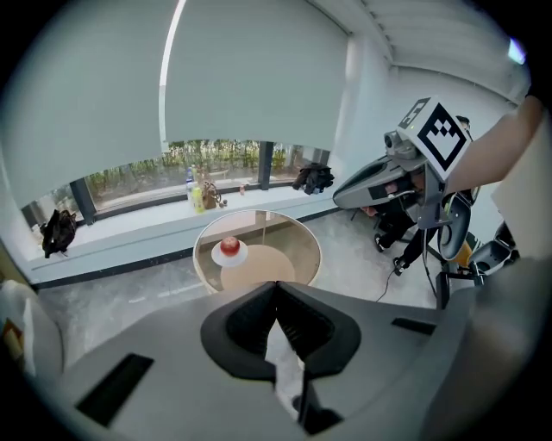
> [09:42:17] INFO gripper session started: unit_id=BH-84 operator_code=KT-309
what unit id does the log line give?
the unit id in the log line is BH-84.
> How far is the spot at [187, 139] from where the picture was taken? A rough figure will do.
Around 0.8 m.
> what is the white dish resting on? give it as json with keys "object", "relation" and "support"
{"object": "white dish", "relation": "on", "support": "table"}
> Are the camera and the spot at [367, 149] more than 1 m apart? (Y/N)
Y.
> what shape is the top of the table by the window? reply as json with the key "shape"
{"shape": "round"}
> Could you estimate how far the apple at [229, 244] is from the camera? A rough figure will do.
Around 0.5 m.
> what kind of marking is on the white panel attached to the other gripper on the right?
it has a black and white square marker pattern, like a fiducial tag.
> Please estimate how far the apple at [229, 244] lies from the spot at [187, 139]. A rough figure will do.
Around 0.9 m.
